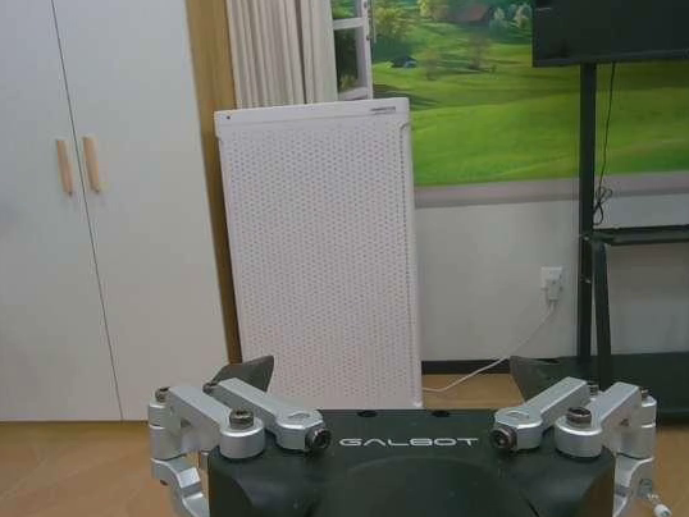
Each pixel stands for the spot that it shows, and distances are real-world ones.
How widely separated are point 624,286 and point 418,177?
0.893 meters

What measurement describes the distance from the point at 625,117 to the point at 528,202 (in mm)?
451

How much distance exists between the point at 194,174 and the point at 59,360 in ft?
2.623

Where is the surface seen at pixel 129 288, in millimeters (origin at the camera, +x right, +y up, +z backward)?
(-675, -94, -1620)

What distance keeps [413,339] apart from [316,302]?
307mm

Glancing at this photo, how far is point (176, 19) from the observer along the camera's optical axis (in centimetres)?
142.2

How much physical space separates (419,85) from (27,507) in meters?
1.793

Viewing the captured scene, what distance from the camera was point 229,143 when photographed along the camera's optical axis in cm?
144.5

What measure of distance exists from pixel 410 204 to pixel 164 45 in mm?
834

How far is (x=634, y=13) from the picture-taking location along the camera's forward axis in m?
1.464

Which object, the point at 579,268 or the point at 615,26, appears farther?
the point at 579,268

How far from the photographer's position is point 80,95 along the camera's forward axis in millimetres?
1509

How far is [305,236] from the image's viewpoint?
1475 millimetres

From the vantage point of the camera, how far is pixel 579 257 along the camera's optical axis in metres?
1.760

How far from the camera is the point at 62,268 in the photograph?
5.378 ft

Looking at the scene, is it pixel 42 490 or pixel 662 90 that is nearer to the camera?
pixel 42 490

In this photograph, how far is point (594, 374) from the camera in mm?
1685

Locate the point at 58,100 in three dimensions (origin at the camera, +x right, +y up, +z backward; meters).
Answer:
(-0.851, 0.472, -1.521)

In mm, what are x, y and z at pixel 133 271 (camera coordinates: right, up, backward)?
(-658, -41, -1606)

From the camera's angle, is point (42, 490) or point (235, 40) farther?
point (235, 40)

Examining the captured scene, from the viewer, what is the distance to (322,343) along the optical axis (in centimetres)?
153.7
